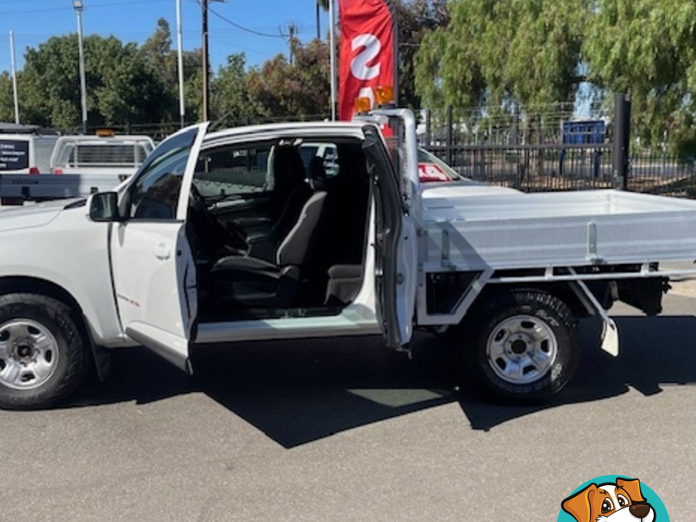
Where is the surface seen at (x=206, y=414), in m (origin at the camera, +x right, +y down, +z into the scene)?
(-0.95, 1.03, 5.36)

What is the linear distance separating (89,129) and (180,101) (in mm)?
8295

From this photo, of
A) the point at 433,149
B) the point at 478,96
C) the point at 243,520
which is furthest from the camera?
the point at 478,96

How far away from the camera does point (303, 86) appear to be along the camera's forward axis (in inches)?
1643

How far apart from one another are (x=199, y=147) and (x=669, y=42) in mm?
15522

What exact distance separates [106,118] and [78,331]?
5524 cm

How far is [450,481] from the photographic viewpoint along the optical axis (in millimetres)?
4359

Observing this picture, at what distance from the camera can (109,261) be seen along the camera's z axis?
17.0 feet

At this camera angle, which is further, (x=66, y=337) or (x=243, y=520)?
(x=66, y=337)

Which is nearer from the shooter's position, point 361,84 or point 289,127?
point 289,127

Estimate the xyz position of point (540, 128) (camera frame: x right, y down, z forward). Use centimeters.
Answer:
(504, -349, 2130)

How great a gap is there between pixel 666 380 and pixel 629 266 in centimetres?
113

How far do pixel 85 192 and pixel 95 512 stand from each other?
7290mm

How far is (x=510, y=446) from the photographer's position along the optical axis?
4838 millimetres

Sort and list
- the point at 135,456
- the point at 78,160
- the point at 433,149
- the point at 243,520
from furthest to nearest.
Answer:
the point at 433,149 → the point at 78,160 → the point at 135,456 → the point at 243,520

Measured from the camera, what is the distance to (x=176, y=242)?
15.2 ft

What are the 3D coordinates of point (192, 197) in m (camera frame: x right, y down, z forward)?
(-1.21, -0.49, 6.18)

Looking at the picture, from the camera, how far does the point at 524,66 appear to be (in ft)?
75.2

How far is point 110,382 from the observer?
19.6 ft

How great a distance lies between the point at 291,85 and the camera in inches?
1638

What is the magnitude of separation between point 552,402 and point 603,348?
1.68 ft

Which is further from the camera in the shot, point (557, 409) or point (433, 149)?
point (433, 149)

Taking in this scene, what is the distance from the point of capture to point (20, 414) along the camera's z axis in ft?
17.3
